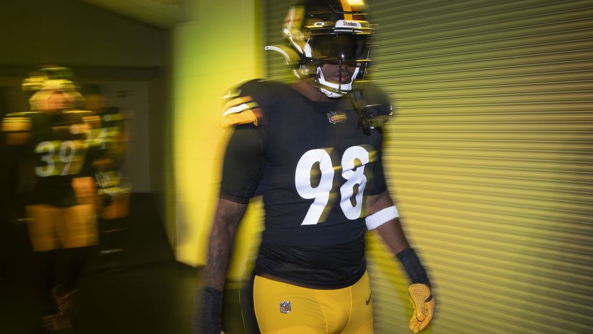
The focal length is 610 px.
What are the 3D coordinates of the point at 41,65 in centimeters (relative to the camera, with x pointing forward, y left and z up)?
(878, 359, 143)

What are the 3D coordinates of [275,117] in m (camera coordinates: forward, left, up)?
(1.79, 0.06, 0.15)

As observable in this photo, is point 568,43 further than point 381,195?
Yes

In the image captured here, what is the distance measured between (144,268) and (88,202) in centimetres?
224

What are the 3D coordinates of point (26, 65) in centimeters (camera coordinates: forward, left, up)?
(1002, 434, 162)

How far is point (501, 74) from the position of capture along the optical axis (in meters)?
3.08

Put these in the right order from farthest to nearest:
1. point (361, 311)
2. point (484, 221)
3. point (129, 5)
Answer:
1. point (129, 5)
2. point (484, 221)
3. point (361, 311)

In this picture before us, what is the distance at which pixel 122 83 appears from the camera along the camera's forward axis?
8.69 m

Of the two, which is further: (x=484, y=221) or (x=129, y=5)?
(x=129, y=5)

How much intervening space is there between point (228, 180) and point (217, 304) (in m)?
0.35

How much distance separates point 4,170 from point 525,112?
8690 millimetres

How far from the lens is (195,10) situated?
5941 millimetres

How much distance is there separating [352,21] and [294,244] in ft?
2.32

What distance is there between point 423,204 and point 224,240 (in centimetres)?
205

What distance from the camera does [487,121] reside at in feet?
10.4

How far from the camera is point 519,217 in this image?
3.03 metres

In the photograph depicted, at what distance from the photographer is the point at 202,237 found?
19.5ft

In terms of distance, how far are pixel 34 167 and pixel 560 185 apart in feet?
10.8

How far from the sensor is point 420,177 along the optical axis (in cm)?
357

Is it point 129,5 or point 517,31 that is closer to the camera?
point 517,31

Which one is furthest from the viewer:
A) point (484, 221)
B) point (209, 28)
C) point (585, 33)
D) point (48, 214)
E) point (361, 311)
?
point (209, 28)

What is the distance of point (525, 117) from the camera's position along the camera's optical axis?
9.78 feet

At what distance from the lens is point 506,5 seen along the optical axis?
3.04 m
